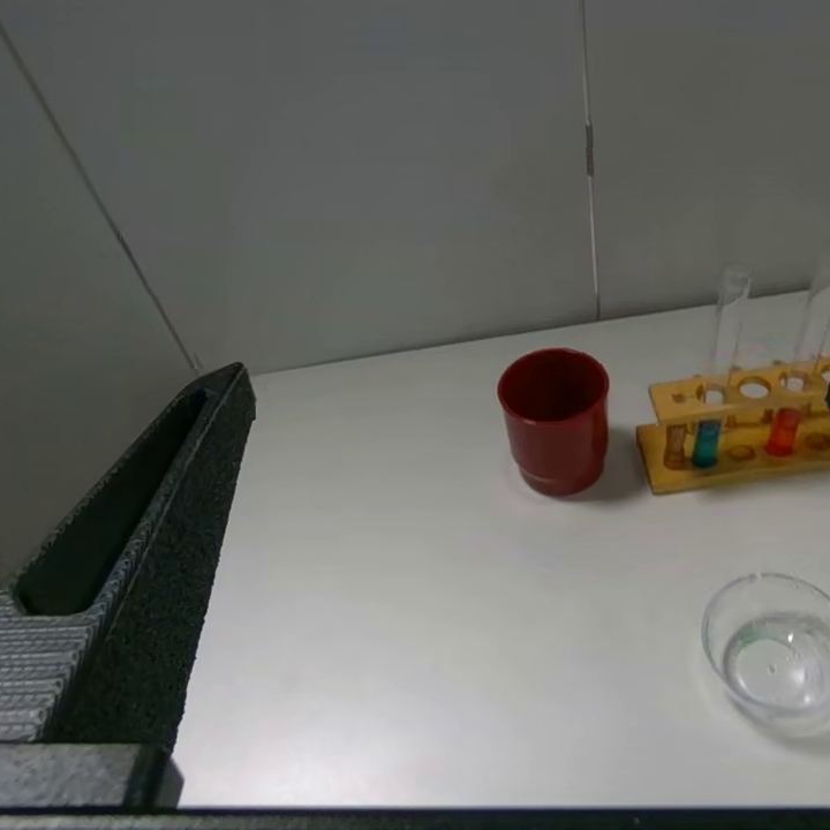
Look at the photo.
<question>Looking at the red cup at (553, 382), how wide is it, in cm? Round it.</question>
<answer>7 centimetres.</answer>
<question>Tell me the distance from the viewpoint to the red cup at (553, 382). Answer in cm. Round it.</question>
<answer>59 centimetres.</answer>
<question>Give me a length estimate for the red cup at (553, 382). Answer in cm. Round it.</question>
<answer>11 centimetres.</answer>
